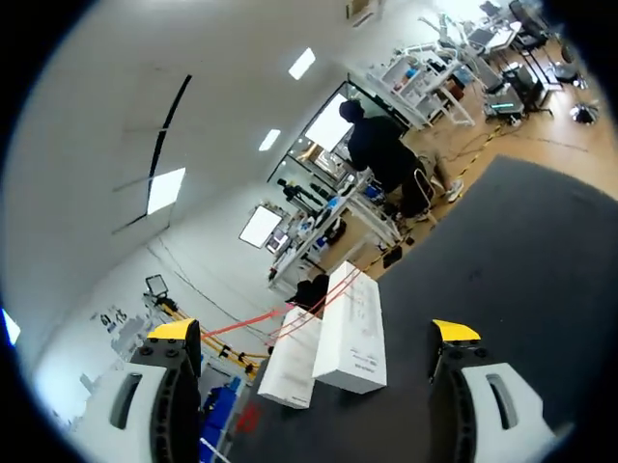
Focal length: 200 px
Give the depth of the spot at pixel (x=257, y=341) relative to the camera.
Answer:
~2.46 m
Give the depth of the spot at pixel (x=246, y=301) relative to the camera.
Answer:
~2.87 m
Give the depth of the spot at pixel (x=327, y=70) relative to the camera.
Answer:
~3.51 m
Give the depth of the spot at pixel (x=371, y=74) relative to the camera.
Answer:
~3.02 m
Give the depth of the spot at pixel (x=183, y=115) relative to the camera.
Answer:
~1.53 m
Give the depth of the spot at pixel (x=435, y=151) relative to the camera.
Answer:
~1.46 m
